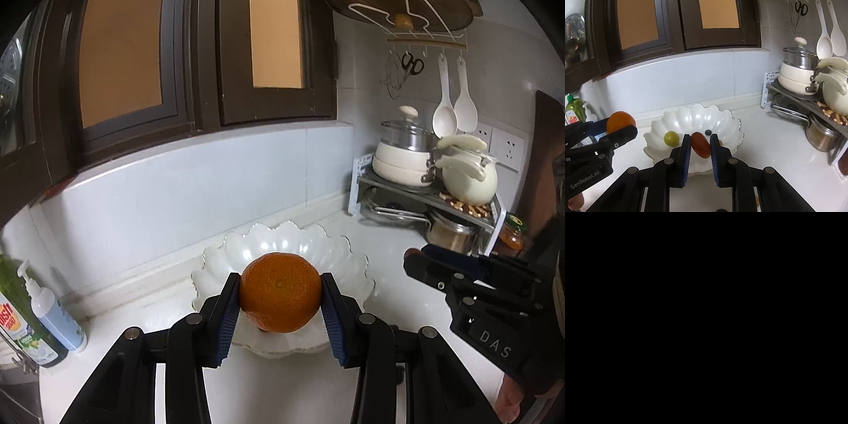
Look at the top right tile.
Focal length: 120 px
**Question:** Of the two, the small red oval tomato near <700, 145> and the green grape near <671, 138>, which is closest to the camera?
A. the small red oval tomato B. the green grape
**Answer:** A

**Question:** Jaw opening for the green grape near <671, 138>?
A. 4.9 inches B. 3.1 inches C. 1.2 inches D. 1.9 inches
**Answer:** D

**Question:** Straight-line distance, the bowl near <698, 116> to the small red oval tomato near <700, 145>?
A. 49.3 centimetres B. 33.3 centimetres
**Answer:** B

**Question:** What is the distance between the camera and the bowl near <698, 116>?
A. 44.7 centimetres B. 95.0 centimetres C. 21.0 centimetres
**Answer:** A

